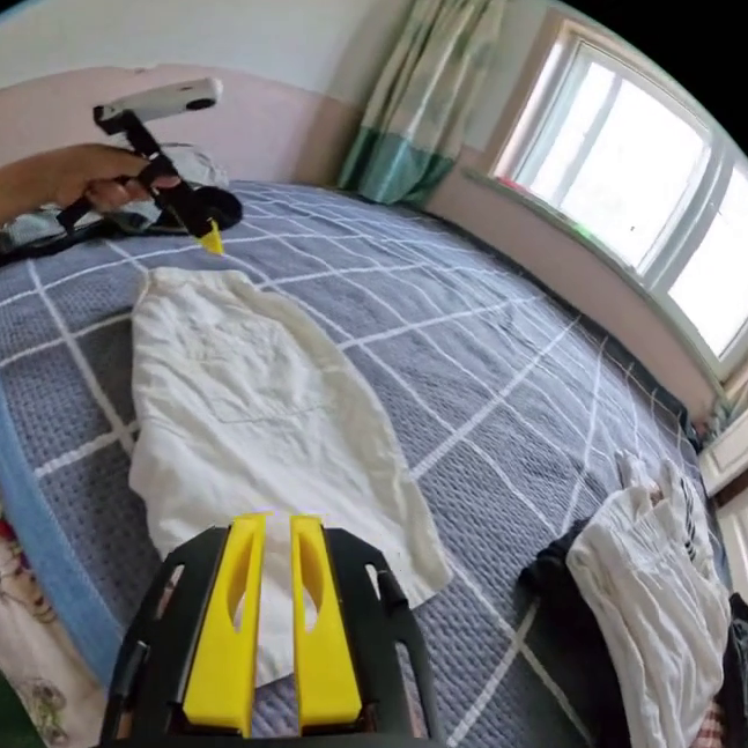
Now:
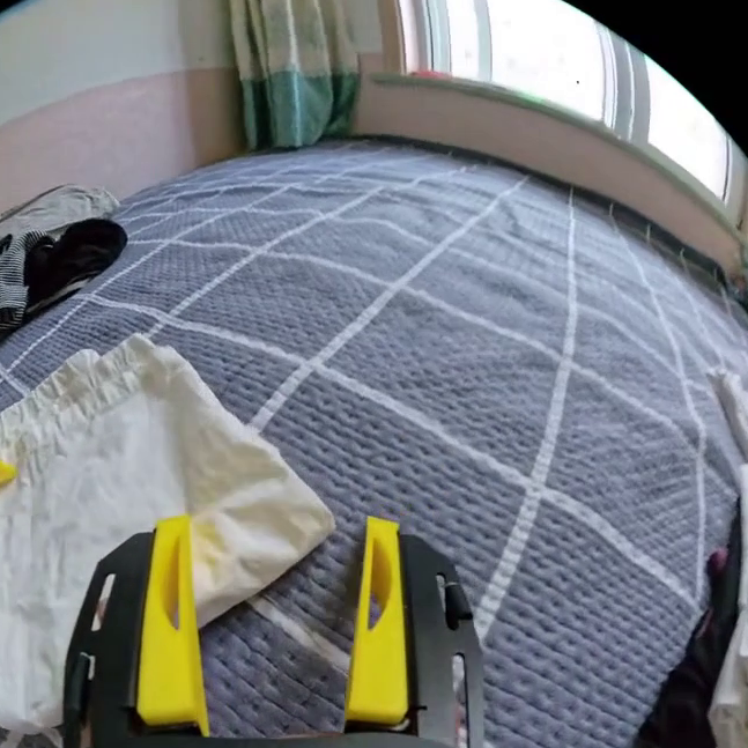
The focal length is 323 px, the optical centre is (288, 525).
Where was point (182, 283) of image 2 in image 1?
[282, 267]
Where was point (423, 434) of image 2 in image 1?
[406, 393]
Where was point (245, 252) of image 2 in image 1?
[326, 268]
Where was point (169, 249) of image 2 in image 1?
[272, 241]
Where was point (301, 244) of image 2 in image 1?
[362, 279]
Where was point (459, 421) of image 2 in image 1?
[425, 394]
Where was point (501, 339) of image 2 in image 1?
[462, 373]
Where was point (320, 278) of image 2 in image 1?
[370, 303]
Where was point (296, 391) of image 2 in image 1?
[345, 348]
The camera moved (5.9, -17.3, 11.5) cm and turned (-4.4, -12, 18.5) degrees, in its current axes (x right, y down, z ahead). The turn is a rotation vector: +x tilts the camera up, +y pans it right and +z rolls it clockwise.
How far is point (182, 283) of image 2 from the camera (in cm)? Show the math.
Match in image 1: (282, 267)
Lens distortion: too large to triangulate
Depth ≈ 30.0 cm
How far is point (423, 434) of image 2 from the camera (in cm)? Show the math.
Match in image 1: (406, 393)
Lens distortion: too large to triangulate
Depth ≈ 19.1 cm
